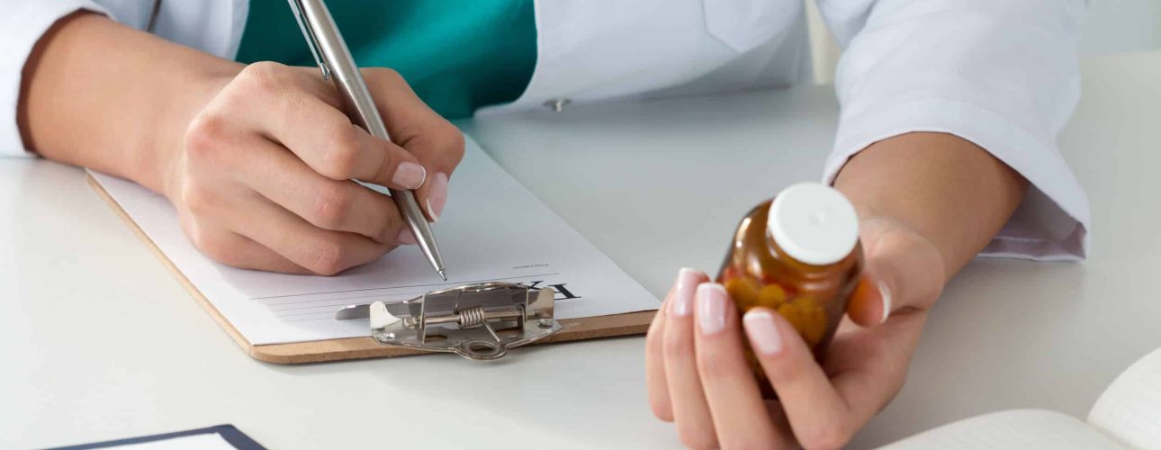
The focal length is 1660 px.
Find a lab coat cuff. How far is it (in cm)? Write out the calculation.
Location: (1007, 143)
Endpoints: (844, 117), (1088, 224)
Size in pixels = √((1088 - 844)² + (224 - 117)²) = 266 px
Actual size ≈ 14.1 cm
Depth = focal length × actual size / size in pixels = 1660 × 14.1 / 266 = 88.0 cm
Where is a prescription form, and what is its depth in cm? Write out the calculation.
Location: (463, 234)
Endpoints: (179, 267), (634, 281)
Size in pixels = √((634 - 179)² + (281 - 267)²) = 455 px
Actual size ≈ 23.1 cm
Depth = focal length × actual size / size in pixels = 1660 × 23.1 / 455 = 84.3 cm
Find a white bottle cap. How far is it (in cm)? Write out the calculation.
Location: (813, 224)
Endpoints: (769, 205), (857, 241)
Size in pixels = √((857 - 769)² + (241 - 205)²) = 95 px
Actual size ≈ 3.4 cm
Depth = focal length × actual size / size in pixels = 1660 × 3.4 / 95 = 59.4 cm
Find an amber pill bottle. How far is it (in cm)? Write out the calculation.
Location: (796, 262)
Endpoints: (768, 397), (814, 184)
Size in pixels = √((814 - 768)² + (397 - 184)²) = 218 px
Actual size ≈ 8.0 cm
Depth = focal length × actual size / size in pixels = 1660 × 8.0 / 218 = 60.9 cm
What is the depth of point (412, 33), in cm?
118.1
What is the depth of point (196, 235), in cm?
84.8
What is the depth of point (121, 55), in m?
0.97
